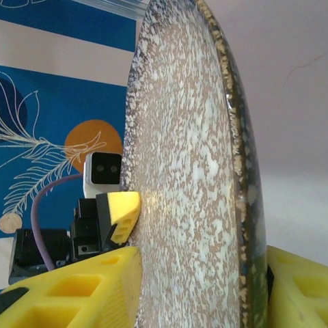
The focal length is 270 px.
distance from fingertips to the plate at (187, 171): 63 millimetres.
